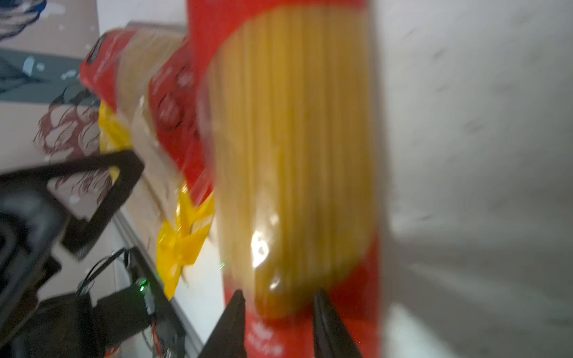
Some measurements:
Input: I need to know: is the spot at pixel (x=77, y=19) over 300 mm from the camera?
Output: yep
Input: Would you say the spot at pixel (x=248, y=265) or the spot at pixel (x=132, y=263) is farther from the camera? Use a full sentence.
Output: Looking at the spot at pixel (x=248, y=265) and the spot at pixel (x=132, y=263), the one further back is the spot at pixel (x=132, y=263).
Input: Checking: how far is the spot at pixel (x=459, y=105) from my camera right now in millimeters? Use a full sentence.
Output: The z-distance from the camera to the spot at pixel (x=459, y=105) is 76 mm.
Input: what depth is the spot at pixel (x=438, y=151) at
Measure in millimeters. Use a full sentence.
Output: Along the camera's viewing axis, the spot at pixel (x=438, y=151) is 82 mm out.
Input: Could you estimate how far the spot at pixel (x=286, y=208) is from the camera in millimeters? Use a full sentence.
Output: In this image, the depth of the spot at pixel (x=286, y=208) is roughly 86 mm.
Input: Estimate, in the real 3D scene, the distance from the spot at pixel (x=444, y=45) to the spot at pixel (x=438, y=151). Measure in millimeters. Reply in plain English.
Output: Straight-line distance, the spot at pixel (x=444, y=45) to the spot at pixel (x=438, y=151): 33 mm.
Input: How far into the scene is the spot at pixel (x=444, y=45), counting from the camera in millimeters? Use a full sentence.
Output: The estimated depth of the spot at pixel (x=444, y=45) from the camera is 76 mm.
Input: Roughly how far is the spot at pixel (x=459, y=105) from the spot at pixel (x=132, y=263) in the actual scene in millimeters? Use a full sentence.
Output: The actual distance between the spot at pixel (x=459, y=105) and the spot at pixel (x=132, y=263) is close to 472 mm.
